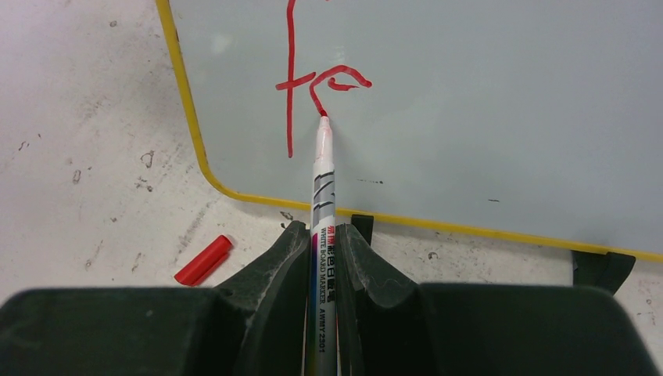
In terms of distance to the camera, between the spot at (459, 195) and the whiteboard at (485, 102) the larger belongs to the spot at (459, 195).
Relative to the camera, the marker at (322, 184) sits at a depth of 14 centimetres.
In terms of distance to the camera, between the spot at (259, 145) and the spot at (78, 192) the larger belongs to the spot at (78, 192).
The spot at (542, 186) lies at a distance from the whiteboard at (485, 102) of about 6 centimetres.
